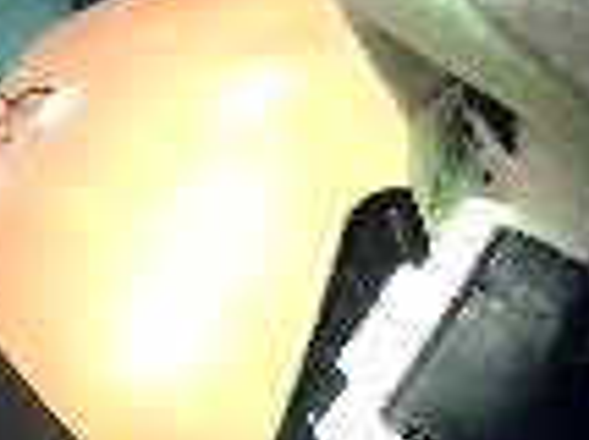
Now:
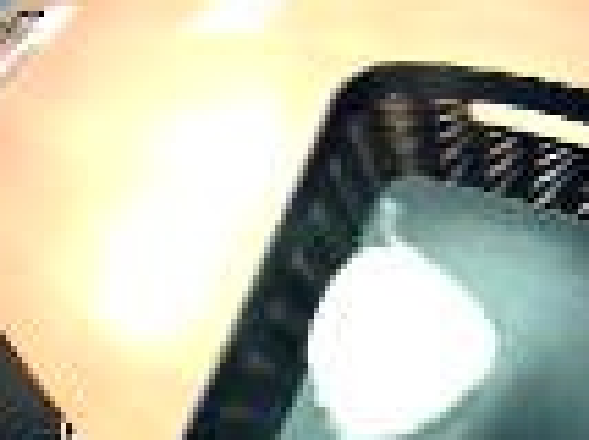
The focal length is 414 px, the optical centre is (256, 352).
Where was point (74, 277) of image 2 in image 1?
[118, 357]
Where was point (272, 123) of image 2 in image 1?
[287, 217]
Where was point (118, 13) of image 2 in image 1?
[128, 99]
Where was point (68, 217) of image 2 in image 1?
[106, 301]
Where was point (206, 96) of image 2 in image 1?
[224, 190]
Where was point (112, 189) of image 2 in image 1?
[146, 276]
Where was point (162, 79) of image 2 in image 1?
[180, 171]
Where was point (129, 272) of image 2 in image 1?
[170, 353]
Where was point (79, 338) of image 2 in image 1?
[129, 412]
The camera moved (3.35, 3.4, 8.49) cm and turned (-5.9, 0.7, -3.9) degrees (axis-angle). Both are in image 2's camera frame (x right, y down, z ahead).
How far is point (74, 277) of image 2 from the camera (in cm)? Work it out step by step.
Same point in image 1: (118, 357)
Lens distortion: too large to triangulate
Depth ≈ 57.5 cm
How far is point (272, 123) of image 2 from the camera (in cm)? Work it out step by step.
Same point in image 1: (287, 217)
Lens distortion: too large to triangulate
Depth ≈ 47.7 cm
